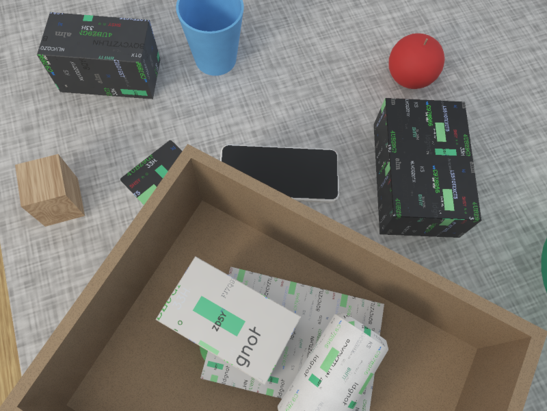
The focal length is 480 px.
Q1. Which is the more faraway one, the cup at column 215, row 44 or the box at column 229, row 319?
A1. the cup

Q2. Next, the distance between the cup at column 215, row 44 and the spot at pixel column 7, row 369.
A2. 123.6 cm

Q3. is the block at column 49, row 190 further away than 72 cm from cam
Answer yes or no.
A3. no

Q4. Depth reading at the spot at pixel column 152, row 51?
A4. 64.6 cm

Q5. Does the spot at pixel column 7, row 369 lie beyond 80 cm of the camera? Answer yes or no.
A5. yes

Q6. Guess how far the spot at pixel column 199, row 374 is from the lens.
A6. 53.5 cm

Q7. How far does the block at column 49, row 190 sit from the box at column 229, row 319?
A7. 25.9 cm

